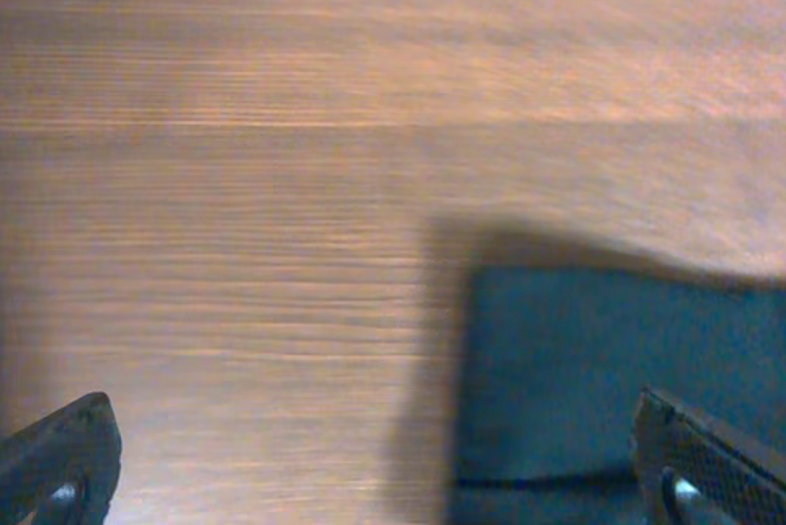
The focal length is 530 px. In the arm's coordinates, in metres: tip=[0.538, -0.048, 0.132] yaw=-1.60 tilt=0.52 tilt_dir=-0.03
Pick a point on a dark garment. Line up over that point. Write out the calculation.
Dark garment: pixel (775, 355)
Where the gripper would land: (377, 327)
Error right in the picture ≈ 0.176 m
Error up in the picture ≈ -0.012 m
Picture right, in the arm's axes = (cos(yaw), sin(yaw)) = (cos(-1.60), sin(-1.60)) = (-0.029, -1.000)
Picture up, in the arm's axes = (-sin(yaw), cos(yaw)) = (1.000, -0.029)
Move = error right × picture right + error up × picture up = 0.176 × (-0.029, -1.000) + (-0.012) × (1.000, -0.029) = (-0.017, -0.176) m
New position = tip + move = (0.538, -0.048) + (-0.017, -0.176) = (0.521, -0.224) m
Length of the move = √((-0.017)² + (-0.176)²) = 0.177 m
Lined up already (within 0.02 m)? 0.177 ≥ 0.02, so no
